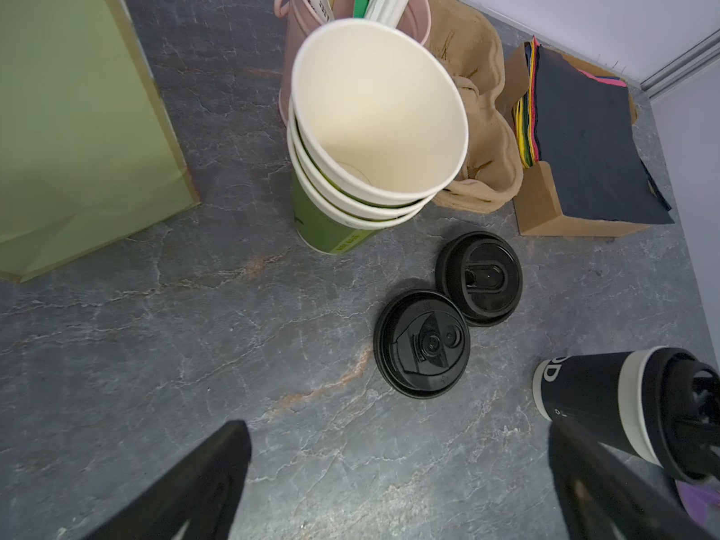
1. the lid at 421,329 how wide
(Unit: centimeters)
approximately 8 centimeters
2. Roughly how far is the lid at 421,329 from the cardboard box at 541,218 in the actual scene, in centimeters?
approximately 19 centimeters
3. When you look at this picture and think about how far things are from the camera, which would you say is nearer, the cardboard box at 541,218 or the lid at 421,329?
the lid
